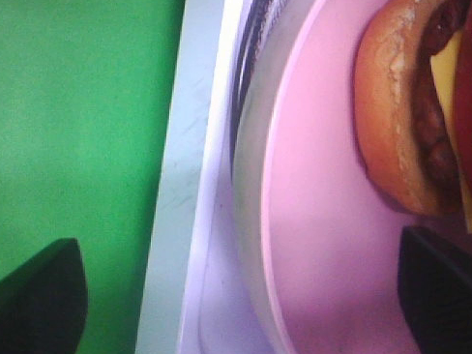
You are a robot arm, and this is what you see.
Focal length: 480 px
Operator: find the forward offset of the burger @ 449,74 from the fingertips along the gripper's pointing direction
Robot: 6.6 cm
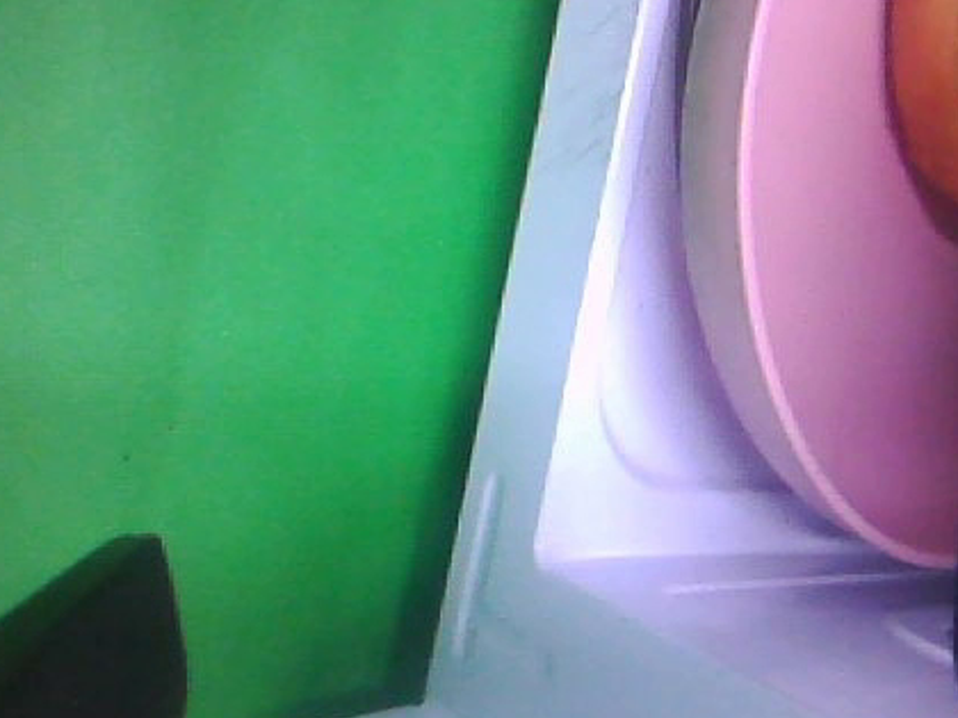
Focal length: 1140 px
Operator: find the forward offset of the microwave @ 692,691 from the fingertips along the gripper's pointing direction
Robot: 6.0 cm
